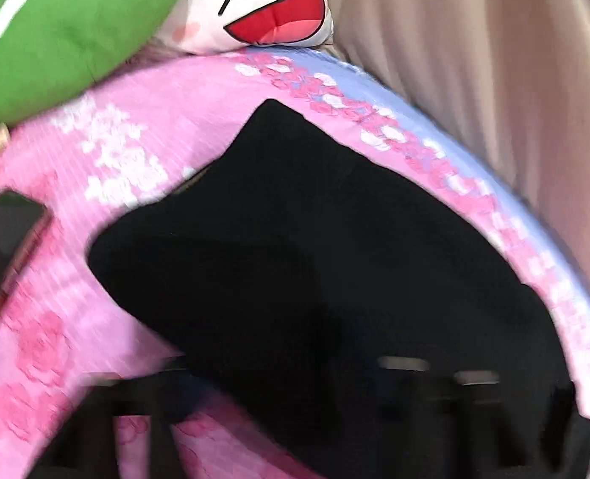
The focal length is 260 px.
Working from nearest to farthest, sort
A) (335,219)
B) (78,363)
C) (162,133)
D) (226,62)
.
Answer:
(78,363)
(335,219)
(162,133)
(226,62)

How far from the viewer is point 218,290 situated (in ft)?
0.354

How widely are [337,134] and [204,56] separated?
251mm

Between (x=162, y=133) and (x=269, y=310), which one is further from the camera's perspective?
(x=162, y=133)

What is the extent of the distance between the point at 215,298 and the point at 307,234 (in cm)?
5.8

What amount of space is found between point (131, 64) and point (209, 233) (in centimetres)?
33.6

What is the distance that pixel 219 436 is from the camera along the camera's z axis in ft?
0.298

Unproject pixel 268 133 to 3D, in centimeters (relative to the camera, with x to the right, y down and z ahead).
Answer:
(-1.6, -6.7, 15.5)

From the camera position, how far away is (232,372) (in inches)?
3.57

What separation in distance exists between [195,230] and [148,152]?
0.329ft

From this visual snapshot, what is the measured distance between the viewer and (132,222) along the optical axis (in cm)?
11.6

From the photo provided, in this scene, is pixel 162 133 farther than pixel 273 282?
Yes

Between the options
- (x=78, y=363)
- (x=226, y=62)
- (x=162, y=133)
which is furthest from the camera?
(x=226, y=62)

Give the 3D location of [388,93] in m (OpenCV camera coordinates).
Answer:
(0.170, -0.264, 0.396)

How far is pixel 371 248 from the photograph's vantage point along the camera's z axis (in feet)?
0.471

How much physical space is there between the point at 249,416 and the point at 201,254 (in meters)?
0.081

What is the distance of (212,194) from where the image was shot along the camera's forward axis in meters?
0.138

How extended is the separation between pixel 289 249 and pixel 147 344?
0.086 m

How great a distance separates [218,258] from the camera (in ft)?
0.383

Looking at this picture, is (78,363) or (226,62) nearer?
(78,363)

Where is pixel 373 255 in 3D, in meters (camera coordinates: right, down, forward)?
(0.044, 0.009, 0.142)

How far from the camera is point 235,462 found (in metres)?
0.085

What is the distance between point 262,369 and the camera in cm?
9.4
